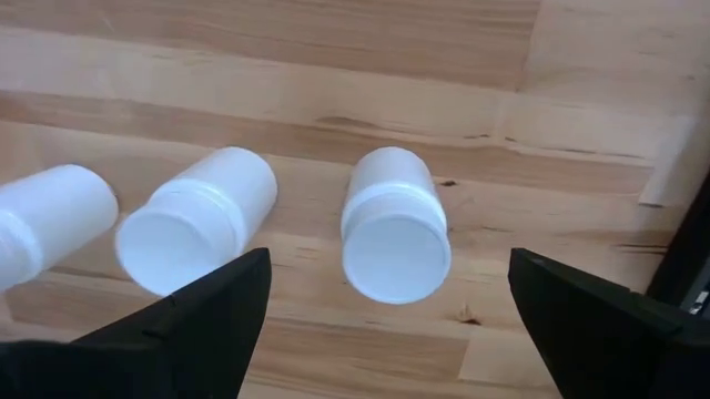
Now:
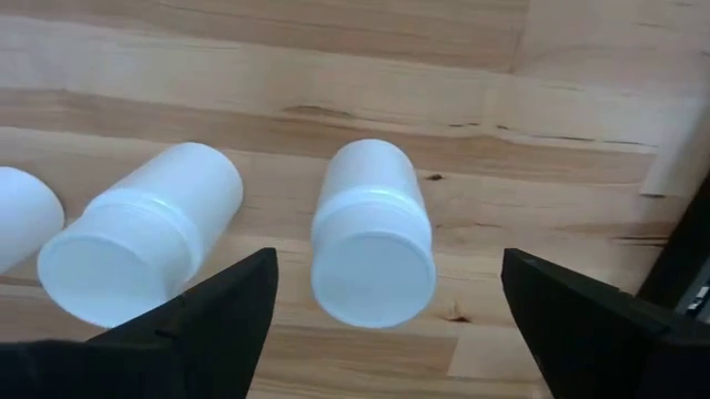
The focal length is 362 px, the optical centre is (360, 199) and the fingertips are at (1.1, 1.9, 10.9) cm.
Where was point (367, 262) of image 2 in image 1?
[391, 242]
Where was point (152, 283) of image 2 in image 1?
[210, 255]
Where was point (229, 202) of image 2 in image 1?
[266, 198]
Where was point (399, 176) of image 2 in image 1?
[418, 175]
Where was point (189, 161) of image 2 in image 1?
[233, 160]
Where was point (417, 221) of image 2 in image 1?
[434, 210]
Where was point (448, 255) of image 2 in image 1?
[459, 256]
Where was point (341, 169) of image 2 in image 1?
[366, 169]
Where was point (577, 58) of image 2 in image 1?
[577, 79]
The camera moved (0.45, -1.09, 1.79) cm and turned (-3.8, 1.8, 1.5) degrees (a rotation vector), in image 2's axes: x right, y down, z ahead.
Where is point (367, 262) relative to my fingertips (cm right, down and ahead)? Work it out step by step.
Match in image 1: (391, 242)
Lens distortion: small
Without the rotation = (391, 242) rotated by (3.8, -1.8, -1.5) degrees = (380, 217)
Shift in y = 217 - 262 = -45 px
Pixels from centre = 217 - 199 = 18 px
Depth = (focal length × move down - pixels from centre × move ahead) / shift = (362 × (-1.09) - 18 × 1.79) / (-45) = (-394.58 - 32.22) / (-45) = -426.8 / (-45) = 9.5 cm
Right of the camera = (x - centre x) × depth / focal length = (367 - 360) × 9.5 / 362 = 0.2 cm
Down from the camera = (y - centre y) × depth / focal length = (262 - 199) × 9.5 / 362 = 1.7 cm
Offset = (right, down, depth) - fingertips = (0.2, 1.7, 9.5) - (1.1, 1.9, 10.9) = (-0.9, -0.2, -1.4) cm
Is that point where the fingertips would close? yes
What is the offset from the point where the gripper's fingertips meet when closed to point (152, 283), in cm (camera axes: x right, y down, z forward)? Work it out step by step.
Match in image 1: (210, 255)
Lens distortion: small
Without the rotation = (210, 255) rotated by (3.8, -1.8, -1.5) degrees = (199, 235)
Shift in y = 235 - 283 = -48 px
Pixels from centre = 235 - 199 = 36 px
Depth = (focal length × move down - pixels from centre × move ahead) / shift = (362 × (-1.09) - 36 × 1.79) / (-48) = (-394.58 - 64.44) / (-48) = -459.02 / (-48) = 9.6 cm
Right of the camera = (x - centre x) × depth / focal length = (152 - 360) × 9.6 / 362 = -5.5 cm
Down from the camera = (y - centre y) × depth / focal length = (283 - 199) × 9.6 / 362 = 2.2 cm
Offset = (right, down, depth) - fingertips = (-5.5, 2.2, 9.6) - (1.1, 1.9, 10.9) = (-6.6, 0.3, -1.3) cm
Is that point where the fingertips would close? no
